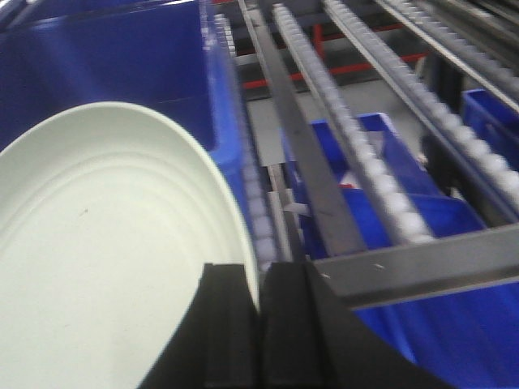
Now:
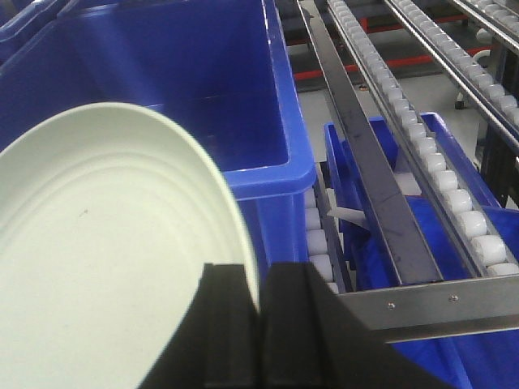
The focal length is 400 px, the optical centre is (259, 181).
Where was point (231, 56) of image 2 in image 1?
[180, 64]
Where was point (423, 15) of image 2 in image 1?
[359, 23]
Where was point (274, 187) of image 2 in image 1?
hidden
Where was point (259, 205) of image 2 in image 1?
hidden
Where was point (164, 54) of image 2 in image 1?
[114, 64]
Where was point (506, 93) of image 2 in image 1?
[429, 90]
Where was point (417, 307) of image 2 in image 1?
[347, 277]
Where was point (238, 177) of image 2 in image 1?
hidden
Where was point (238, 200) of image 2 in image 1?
hidden
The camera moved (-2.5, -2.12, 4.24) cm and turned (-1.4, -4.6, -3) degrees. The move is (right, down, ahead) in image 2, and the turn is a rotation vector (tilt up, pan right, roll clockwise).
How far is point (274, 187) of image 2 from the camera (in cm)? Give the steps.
Same point in image 1: hidden, so can't triangulate
Estimated depth: about 27.2 cm
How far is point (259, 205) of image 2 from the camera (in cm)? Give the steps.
Same point in image 1: hidden, so can't triangulate
Estimated depth: about 28.9 cm
